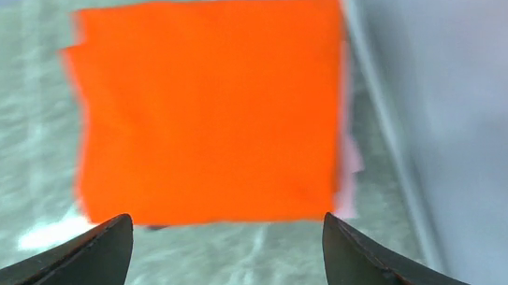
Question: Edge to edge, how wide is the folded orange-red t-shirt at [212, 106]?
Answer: I'd say 22.6 cm.

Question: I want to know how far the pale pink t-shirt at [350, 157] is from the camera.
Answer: About 31.1 cm from the camera.

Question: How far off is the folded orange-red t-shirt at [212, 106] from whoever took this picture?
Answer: 30.8 cm, roughly.

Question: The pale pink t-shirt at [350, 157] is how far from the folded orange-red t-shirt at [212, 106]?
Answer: I get 12.4 cm.

